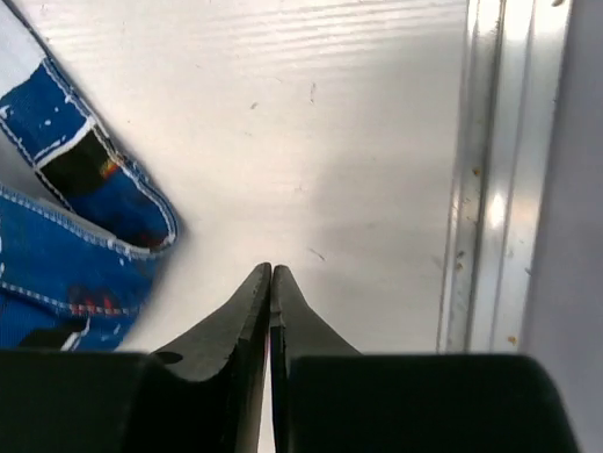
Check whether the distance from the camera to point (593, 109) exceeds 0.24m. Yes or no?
No.
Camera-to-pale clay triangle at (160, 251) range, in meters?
There isn't a pale clay triangle in this view.
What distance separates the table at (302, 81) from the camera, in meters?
The depth is 0.170m.
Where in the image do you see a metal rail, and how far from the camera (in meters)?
(492, 175), 0.169m
